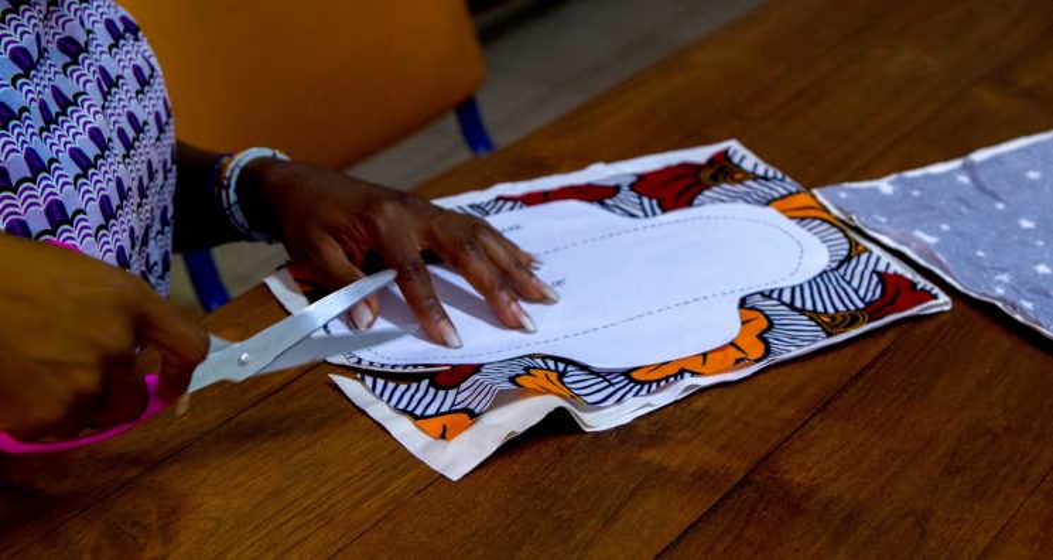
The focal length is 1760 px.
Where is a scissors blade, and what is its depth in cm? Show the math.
Location: (281, 334)
Endpoints: (190, 386), (393, 272)
Apparent span = √((393 - 190)² + (386 - 272)²) = 233 px
Actual span ≈ 11.5 cm
Distance from the camera = focal length × actual span / apparent span = 1760 × 11.5 / 233 = 86.9 cm
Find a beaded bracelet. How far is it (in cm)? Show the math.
Location: (231, 188)
Endpoints: (240, 232), (242, 150)
Apparent span = √((242 - 240)² + (232 - 150)²) = 82 px
Actual span ≈ 5.1 cm
Distance from the camera = focal length × actual span / apparent span = 1760 × 5.1 / 82 = 109.5 cm
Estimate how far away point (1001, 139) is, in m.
1.098
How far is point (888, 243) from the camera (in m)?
1.008
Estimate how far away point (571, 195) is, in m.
1.068
